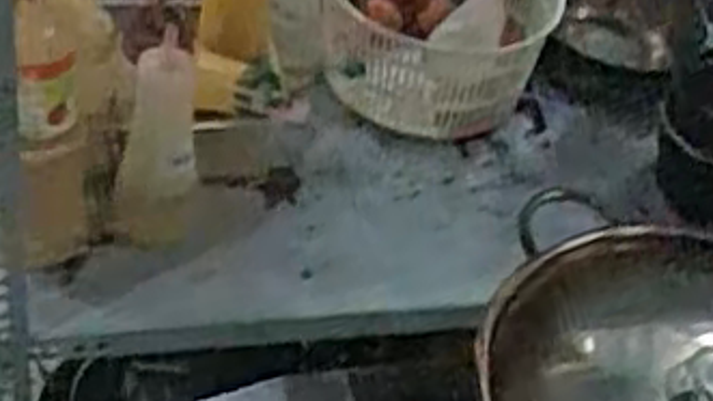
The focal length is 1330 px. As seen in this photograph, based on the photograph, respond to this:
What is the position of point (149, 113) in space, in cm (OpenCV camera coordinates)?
(-16.1, -6.8, 103.8)

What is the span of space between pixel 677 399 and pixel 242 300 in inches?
17.65

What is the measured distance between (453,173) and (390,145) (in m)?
0.066

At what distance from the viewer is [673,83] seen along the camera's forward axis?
1.264 m

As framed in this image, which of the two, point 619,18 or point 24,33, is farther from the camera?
point 619,18

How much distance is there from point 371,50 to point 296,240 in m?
0.206

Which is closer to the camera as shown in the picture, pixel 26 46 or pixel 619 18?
pixel 26 46

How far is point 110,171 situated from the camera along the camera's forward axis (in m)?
1.058

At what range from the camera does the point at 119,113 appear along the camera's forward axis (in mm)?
998

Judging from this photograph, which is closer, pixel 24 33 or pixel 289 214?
pixel 24 33

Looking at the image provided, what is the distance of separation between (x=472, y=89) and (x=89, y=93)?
1.304 feet

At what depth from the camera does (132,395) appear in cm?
131.5

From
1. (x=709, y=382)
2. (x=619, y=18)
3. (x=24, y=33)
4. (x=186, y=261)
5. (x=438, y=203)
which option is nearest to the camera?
(x=709, y=382)

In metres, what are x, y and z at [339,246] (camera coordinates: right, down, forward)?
(-0.014, 0.039, 1.119)

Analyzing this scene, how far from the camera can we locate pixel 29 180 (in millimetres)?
1050

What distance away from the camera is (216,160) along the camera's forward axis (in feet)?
3.690

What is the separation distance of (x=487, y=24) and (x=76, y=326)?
19.29 inches

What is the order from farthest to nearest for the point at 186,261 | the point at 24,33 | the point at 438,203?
the point at 438,203 → the point at 186,261 → the point at 24,33

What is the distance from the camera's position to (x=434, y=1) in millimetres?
1282

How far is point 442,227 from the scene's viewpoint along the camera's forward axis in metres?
1.188

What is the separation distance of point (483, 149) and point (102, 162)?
15.28 inches

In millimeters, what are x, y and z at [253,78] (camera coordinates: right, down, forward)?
(-86, -101, 1103)

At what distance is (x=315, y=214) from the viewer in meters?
1.109
